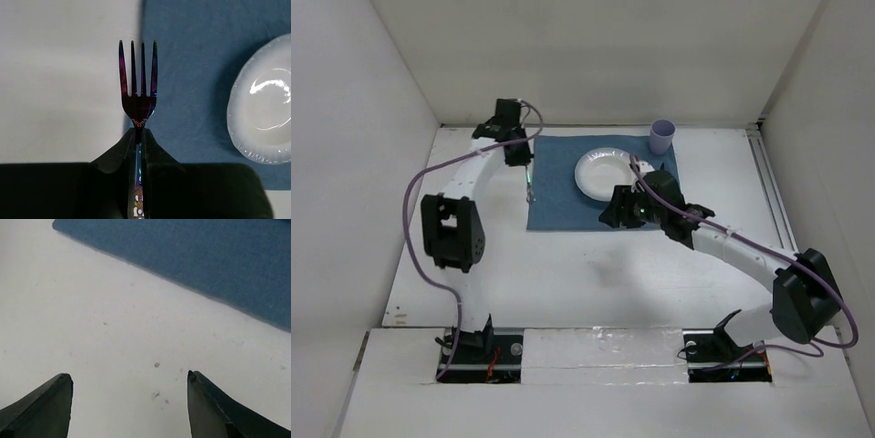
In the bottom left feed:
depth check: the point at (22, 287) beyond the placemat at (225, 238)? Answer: Yep.
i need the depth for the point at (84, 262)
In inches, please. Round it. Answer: Approx. 14 in.
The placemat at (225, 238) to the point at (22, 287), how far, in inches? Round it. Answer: Approx. 10 in.
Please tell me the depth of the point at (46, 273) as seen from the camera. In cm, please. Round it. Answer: Approx. 38 cm.
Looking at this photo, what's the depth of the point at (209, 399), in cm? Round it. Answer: Approx. 11 cm.
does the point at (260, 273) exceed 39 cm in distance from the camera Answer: Nope.
